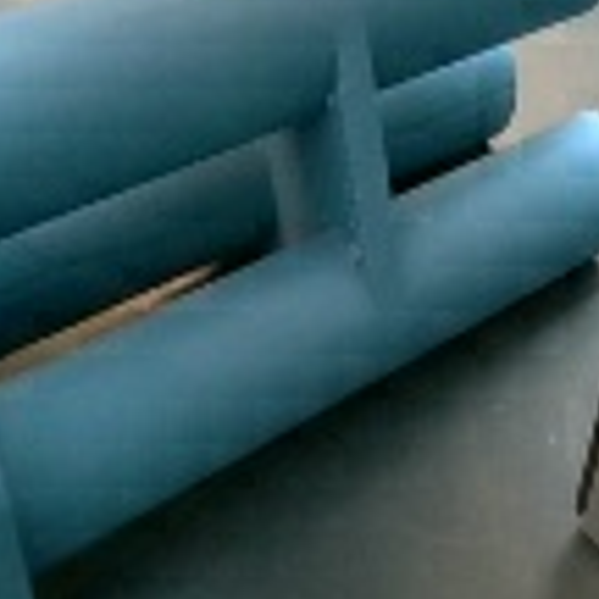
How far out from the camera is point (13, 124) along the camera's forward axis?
10.2cm

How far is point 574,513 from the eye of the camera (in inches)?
4.96

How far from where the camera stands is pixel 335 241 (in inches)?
5.08

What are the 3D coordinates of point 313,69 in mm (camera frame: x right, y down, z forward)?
(2, -23, 120)

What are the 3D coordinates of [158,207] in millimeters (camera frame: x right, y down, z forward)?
(-21, -10, 137)

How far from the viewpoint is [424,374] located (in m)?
0.14

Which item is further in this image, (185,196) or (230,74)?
(185,196)

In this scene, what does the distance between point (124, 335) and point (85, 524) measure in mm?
20

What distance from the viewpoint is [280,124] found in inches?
4.86

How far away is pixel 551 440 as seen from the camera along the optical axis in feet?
0.44

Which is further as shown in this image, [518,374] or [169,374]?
[518,374]

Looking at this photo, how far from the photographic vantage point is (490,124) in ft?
0.55

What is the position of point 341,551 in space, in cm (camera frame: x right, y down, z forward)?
(0.6, 2.8, 12.4)

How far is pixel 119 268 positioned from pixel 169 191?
0.039 ft

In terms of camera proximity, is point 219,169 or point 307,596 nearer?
point 307,596

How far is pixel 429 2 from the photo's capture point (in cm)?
12.8

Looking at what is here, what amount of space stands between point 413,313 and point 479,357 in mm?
22

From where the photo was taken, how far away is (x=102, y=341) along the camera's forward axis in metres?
0.12

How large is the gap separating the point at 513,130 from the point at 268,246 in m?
0.06

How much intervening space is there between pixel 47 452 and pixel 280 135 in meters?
0.05
